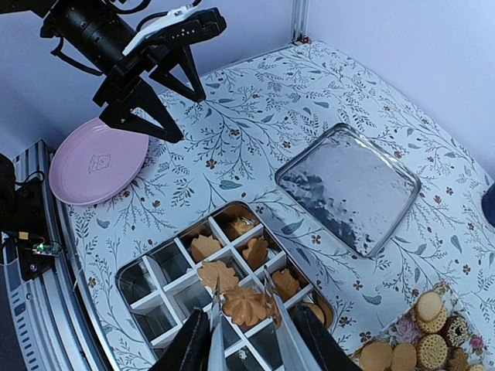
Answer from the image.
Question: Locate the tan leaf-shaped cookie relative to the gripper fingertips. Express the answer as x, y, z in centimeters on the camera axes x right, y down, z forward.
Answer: (-0.2, 6.4, 13.6)

